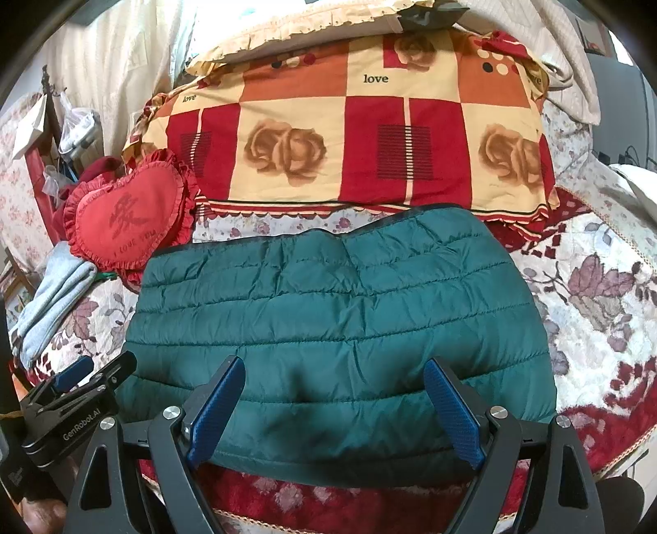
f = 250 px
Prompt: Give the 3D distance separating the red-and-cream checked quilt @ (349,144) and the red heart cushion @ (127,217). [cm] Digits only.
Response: 58

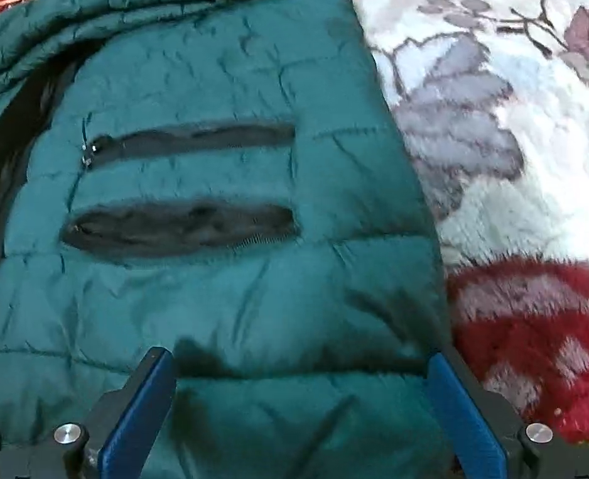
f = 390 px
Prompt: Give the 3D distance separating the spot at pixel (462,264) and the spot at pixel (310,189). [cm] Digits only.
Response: 7

